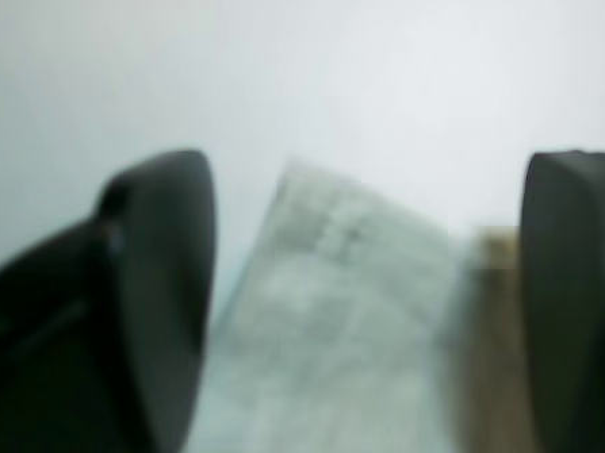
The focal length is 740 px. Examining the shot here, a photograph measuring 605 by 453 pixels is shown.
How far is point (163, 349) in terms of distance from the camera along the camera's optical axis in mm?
97

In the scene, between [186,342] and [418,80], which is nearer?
[186,342]

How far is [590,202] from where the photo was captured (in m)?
0.08

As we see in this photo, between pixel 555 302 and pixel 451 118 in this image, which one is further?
pixel 451 118

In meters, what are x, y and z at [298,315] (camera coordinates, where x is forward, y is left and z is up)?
(0.128, 0.000, -0.016)

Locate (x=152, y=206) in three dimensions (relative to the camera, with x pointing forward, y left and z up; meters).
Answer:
(0.093, 0.018, 0.002)

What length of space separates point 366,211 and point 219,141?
0.03 m

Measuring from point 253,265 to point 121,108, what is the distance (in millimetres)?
38

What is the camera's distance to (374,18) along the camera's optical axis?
0.455ft

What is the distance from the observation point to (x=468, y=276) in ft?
0.42

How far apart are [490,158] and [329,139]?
30 millimetres

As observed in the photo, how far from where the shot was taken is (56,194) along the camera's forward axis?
137 millimetres

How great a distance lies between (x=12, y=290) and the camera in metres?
0.08

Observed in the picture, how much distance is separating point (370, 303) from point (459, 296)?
16 millimetres

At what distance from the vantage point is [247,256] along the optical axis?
0.13 meters

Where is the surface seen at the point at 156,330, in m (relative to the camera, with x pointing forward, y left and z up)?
(0.094, 0.018, -0.013)

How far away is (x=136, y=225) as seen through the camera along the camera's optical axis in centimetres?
8.8

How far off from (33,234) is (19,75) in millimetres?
30

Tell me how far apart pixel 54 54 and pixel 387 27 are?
6.2 cm

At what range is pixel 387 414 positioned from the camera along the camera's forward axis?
0.407ft
